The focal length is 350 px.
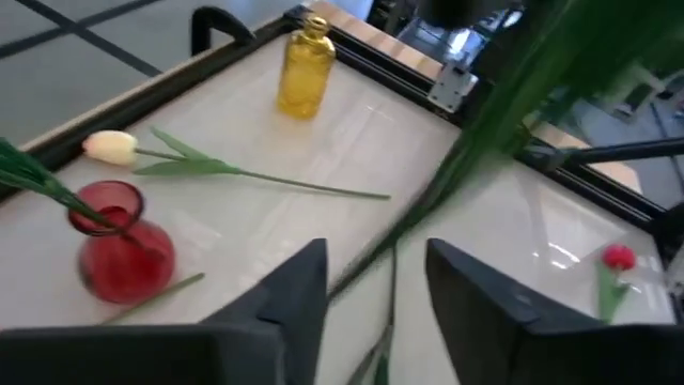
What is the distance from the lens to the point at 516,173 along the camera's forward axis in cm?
58.1

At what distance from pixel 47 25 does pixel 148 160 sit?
1.833 metres

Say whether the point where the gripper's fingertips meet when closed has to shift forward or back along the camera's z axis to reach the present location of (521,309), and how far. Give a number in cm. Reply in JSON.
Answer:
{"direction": "back", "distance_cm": 4.7}

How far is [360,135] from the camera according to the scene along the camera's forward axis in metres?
0.513

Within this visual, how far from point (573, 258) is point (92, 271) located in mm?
569

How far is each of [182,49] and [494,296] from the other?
6.791 feet

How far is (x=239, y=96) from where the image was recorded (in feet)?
1.585

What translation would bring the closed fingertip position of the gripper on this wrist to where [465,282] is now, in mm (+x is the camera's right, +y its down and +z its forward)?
(17, 0, -32)

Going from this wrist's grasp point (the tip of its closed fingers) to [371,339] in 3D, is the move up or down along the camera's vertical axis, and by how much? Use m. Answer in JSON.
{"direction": "down", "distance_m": 0.119}

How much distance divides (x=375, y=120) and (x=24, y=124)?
1.403 metres

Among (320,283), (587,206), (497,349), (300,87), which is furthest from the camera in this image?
(587,206)

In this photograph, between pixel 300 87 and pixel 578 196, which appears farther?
pixel 578 196

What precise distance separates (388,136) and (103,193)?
1.283 ft

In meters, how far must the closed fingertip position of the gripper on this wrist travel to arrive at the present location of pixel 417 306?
0.288

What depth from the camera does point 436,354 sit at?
0.345 meters

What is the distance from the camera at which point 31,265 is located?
282 mm

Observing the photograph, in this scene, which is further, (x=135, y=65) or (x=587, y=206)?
(x=135, y=65)

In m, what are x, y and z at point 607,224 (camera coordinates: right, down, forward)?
(0.439, 0.047, 0.574)

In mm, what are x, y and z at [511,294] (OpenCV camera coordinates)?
(33, 20, 69)

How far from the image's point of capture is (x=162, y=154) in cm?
37.1

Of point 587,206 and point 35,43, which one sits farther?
point 35,43

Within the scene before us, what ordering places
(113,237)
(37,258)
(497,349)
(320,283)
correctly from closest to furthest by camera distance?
(497,349) < (320,283) < (113,237) < (37,258)

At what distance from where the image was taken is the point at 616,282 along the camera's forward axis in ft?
1.600

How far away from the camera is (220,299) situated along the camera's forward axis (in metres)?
0.313

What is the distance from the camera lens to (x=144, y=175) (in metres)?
0.364

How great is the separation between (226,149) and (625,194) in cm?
67.6

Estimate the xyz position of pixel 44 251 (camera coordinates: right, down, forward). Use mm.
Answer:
(-256, 47, 291)
